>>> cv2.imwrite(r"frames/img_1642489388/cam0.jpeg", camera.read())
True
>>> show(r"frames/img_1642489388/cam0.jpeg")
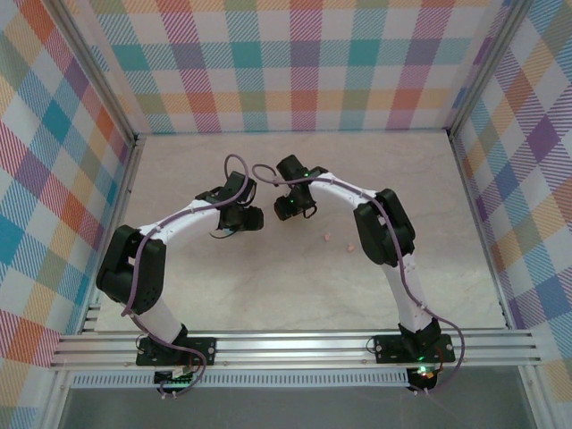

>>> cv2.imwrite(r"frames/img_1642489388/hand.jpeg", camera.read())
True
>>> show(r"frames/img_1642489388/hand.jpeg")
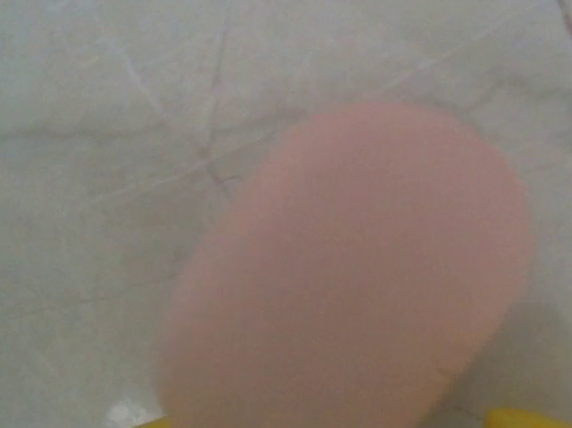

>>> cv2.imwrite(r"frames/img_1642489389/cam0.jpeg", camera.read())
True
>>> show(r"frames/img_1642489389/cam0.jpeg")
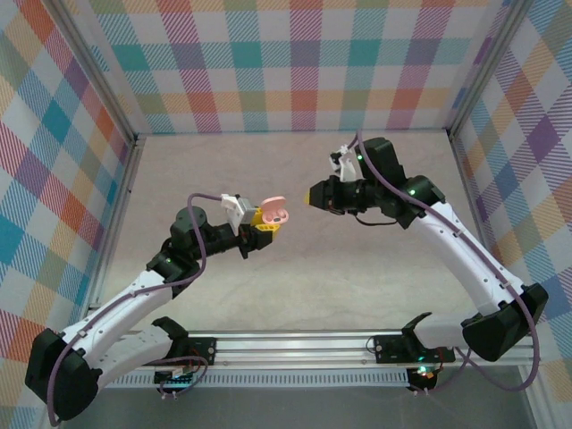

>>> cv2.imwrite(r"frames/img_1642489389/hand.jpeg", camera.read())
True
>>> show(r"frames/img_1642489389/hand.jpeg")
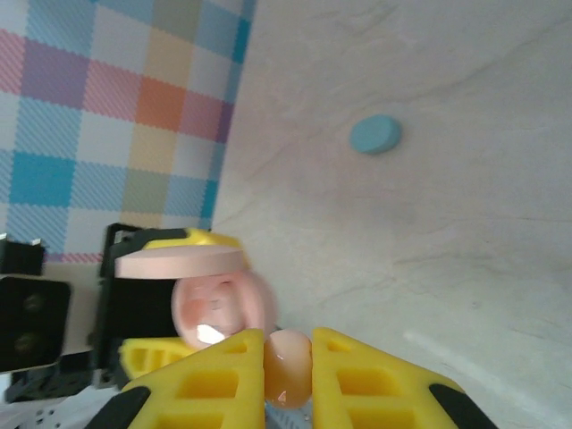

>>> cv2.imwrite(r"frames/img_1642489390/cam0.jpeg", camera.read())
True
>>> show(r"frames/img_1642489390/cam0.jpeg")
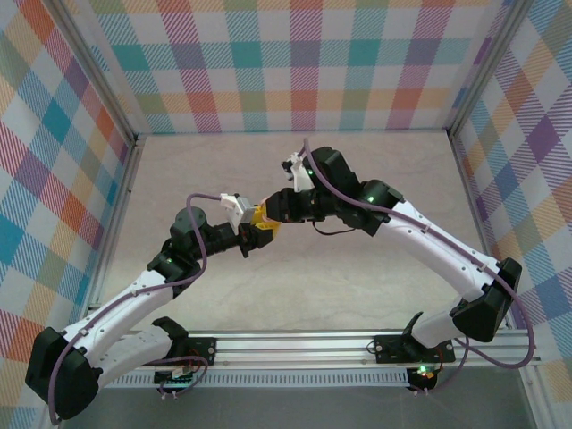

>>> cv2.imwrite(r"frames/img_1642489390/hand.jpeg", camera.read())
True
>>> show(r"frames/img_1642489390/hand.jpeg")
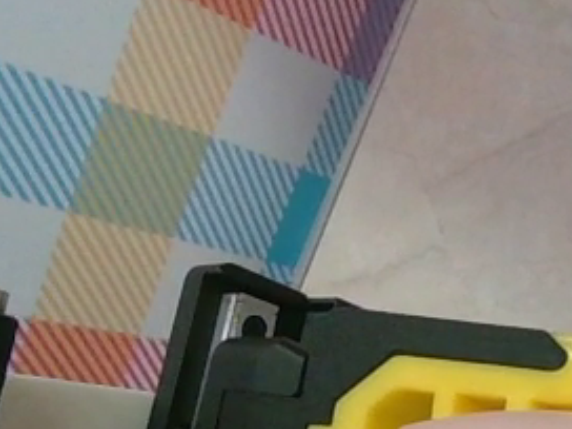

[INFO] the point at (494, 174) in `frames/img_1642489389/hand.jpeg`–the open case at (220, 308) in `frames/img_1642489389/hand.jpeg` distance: 30 centimeters
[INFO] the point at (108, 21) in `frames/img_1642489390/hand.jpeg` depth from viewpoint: 62 centimeters
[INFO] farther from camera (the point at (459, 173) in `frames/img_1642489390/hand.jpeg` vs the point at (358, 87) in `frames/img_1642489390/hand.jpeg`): the point at (358, 87) in `frames/img_1642489390/hand.jpeg`
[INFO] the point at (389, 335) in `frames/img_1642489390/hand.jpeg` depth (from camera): 12 centimeters
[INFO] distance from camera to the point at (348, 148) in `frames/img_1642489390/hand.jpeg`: 68 centimeters
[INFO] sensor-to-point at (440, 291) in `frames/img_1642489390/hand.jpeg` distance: 53 centimeters
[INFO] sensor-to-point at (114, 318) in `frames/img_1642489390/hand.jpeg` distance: 68 centimeters
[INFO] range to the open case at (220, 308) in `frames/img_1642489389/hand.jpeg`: 15 centimeters
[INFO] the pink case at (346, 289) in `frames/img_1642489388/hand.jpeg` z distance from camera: 9 centimeters
